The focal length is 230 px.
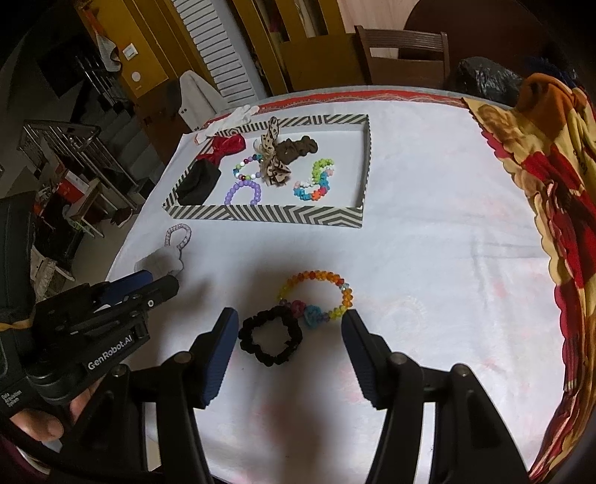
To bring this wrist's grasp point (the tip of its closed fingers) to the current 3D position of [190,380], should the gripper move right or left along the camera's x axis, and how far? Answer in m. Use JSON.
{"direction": "left", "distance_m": 0.036}

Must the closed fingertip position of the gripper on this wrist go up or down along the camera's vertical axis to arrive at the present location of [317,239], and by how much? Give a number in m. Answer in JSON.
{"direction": "up", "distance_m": 0.055}

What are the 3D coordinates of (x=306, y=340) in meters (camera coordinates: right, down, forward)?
(0.018, 0.086, 0.216)

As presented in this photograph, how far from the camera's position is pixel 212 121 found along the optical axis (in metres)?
0.60

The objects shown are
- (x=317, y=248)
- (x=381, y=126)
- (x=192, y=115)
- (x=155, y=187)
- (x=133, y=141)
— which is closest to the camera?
(x=317, y=248)

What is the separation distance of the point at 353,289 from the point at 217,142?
0.41 metres

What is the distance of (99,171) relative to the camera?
158.6cm

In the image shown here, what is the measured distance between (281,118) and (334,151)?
215 millimetres

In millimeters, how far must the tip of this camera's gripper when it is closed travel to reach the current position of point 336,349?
104

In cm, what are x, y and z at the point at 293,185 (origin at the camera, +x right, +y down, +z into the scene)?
(0.8, -10.3, 32.9)

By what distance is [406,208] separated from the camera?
258mm

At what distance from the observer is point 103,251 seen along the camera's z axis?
1876 millimetres

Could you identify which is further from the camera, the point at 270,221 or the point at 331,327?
the point at 270,221

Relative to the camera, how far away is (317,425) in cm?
17.0

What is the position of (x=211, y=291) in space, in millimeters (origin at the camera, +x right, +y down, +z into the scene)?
(-97, 47, 278)

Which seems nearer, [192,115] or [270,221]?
[270,221]

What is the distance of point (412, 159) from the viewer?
0.976 feet

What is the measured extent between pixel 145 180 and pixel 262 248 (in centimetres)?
233.0

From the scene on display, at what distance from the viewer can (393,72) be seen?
61.4cm

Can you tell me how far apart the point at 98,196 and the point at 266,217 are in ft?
9.47

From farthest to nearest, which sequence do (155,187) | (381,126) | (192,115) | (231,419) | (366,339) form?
(192,115), (155,187), (381,126), (231,419), (366,339)

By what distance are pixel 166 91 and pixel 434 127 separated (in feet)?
3.71

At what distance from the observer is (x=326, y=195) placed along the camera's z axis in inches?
11.86

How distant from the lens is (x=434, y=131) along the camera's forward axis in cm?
31.9

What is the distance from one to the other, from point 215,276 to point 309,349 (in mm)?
153

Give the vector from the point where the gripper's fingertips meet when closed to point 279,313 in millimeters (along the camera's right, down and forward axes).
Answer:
(-9, 23, 97)

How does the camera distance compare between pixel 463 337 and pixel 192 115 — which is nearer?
pixel 463 337
